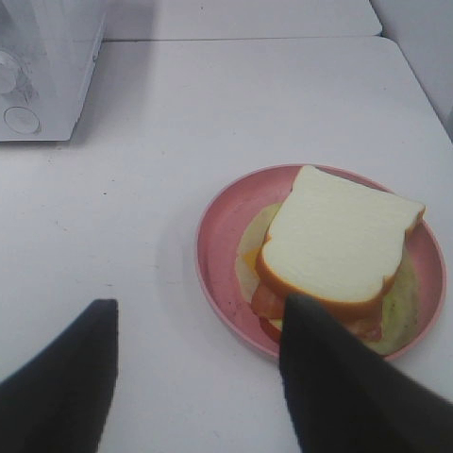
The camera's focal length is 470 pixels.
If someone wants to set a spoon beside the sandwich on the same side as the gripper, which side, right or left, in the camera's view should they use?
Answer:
Left
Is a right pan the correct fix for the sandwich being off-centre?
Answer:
Yes
